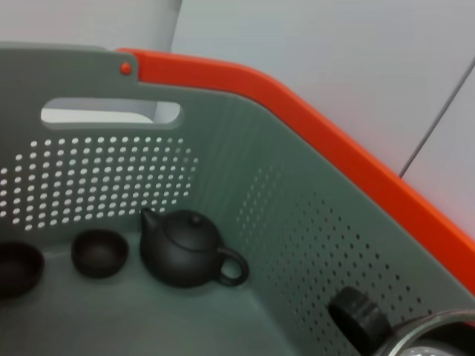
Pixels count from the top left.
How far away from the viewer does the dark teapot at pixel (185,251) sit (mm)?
approx. 394 millimeters
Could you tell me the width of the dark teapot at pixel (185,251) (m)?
approx. 0.080 meters
